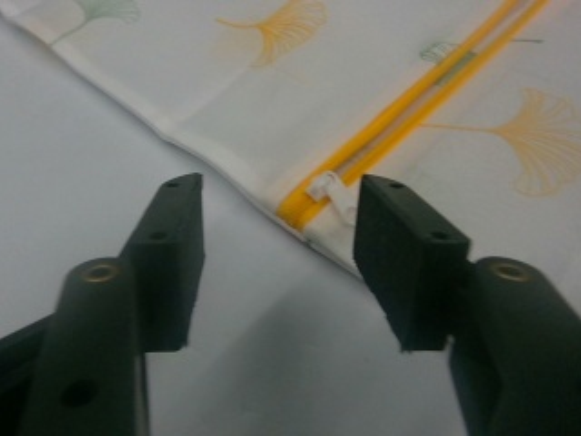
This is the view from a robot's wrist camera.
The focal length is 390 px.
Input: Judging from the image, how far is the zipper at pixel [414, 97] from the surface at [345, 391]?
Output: Straight line: 134 mm.
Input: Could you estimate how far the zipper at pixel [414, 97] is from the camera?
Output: Roughly 185 mm.
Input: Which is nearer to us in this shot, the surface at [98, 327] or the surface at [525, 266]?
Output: It's the surface at [98, 327].
